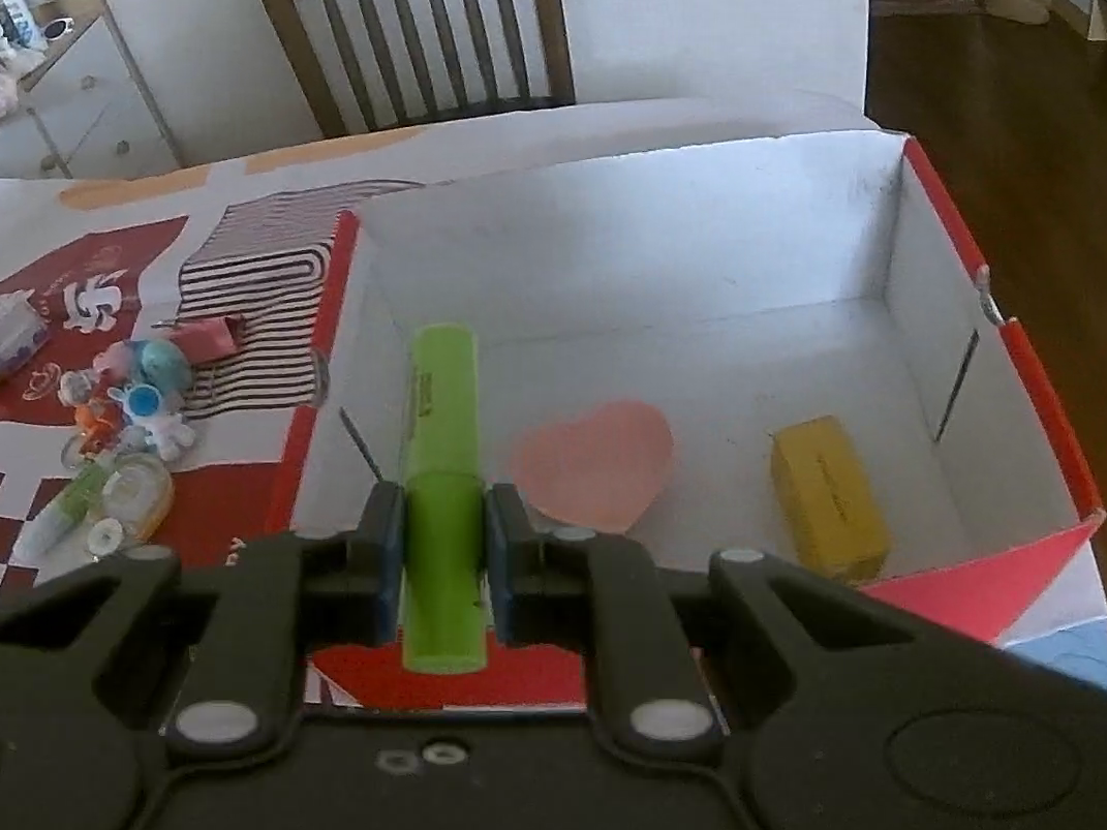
In terms of distance to the camera, between the yellow block seen at 833,513 and the pink heart the larger belongs to the pink heart.
The Euclidean distance from the yellow block seen at 833,513 to the pink heart seen at 592,471 measures 10.6 cm.
Looking through the camera, the green highlighter is about 11.9 cm away.
In reality, the green highlighter is 1.3 cm wide.
